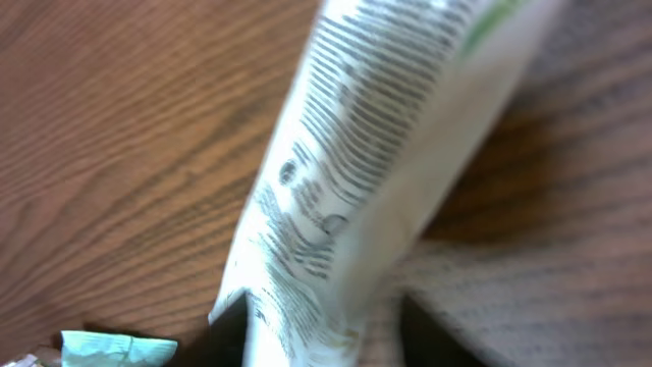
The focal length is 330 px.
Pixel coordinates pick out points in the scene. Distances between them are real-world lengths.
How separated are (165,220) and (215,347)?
0.372 ft

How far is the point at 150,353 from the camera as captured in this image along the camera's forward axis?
18.0 cm

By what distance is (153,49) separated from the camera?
0.15 meters

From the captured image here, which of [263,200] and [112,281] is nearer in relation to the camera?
[263,200]

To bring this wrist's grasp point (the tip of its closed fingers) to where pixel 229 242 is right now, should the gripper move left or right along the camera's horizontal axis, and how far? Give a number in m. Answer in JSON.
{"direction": "left", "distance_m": 0.042}

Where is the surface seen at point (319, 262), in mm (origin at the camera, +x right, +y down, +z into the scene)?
(-1, 28, 115)

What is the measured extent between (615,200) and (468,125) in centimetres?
4.7

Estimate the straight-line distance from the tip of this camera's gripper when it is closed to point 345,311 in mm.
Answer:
28

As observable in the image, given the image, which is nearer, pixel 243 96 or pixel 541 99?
pixel 541 99

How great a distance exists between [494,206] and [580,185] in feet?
0.08

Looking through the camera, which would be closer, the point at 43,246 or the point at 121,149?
the point at 121,149

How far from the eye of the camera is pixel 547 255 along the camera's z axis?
0.10 m

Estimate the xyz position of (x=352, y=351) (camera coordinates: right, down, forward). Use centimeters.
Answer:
(1.2, 6.6, 12.9)

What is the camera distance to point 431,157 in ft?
0.33

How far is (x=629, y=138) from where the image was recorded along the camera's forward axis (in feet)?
0.29

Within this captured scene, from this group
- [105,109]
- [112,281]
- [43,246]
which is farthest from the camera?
[43,246]

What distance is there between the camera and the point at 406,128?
9.8cm

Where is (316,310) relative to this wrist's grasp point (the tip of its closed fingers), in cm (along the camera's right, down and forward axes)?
(-0.2, 1.1, 2.3)

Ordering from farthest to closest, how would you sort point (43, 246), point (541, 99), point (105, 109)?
point (43, 246), point (105, 109), point (541, 99)

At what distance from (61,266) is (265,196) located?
176 mm

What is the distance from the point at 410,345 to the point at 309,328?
0.150 feet

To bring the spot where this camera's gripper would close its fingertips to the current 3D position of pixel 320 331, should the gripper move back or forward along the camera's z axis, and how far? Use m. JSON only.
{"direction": "forward", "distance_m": 0.024}

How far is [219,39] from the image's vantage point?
0.436ft

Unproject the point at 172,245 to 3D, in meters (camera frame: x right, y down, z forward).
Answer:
(-0.076, 0.032, 0.166)

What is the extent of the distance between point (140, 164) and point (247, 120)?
69 millimetres

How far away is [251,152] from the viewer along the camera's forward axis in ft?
0.45

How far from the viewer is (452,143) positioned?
0.10m
